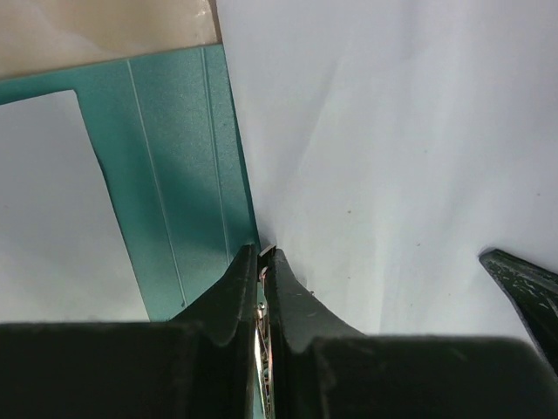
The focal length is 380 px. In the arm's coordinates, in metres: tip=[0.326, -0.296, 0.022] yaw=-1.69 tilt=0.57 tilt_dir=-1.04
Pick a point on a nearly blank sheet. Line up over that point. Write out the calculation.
Nearly blank sheet: at (5, 252)
Spot straight below the gripper: (255, 253)
Error right in the image ≈ -0.081 m
Error up in the image ≈ 0.026 m
Image right, in the arm's axes = (cos(yaw), sin(yaw)) = (cos(-1.69), sin(-1.69)) = (-0.119, -0.993)
Image up, in the arm's axes = (-sin(yaw), cos(yaw)) = (0.993, -0.119)
Move = error right * image right + error up * image up = -0.081 * (-0.119, -0.993) + 0.026 * (0.993, -0.119) = (0.035, 0.077) m
Goal = tip + move = (0.326, -0.296) + (0.035, 0.077) = (0.361, -0.219) m
Distance to move = sqrt(0.035^2 + 0.077^2) = 0.085 m
Lined up already (within 0.02 m)? 0.085 >= 0.02, so no
